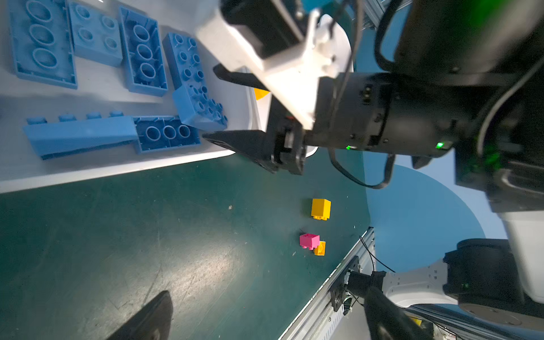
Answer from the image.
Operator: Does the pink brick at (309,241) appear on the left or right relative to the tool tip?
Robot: right
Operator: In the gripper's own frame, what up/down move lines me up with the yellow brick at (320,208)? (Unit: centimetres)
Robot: down: 15.5 centimetres
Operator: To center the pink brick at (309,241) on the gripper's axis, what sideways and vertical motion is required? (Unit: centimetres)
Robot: right: 8.8 centimetres, down: 18.9 centimetres
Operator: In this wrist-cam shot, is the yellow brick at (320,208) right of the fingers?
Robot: yes
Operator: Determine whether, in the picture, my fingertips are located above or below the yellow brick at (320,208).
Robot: below
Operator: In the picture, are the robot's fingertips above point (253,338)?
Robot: yes
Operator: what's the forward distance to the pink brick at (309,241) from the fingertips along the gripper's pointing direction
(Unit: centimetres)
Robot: 24.0 centimetres
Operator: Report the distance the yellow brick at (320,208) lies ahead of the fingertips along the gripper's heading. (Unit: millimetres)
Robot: 300 millimetres
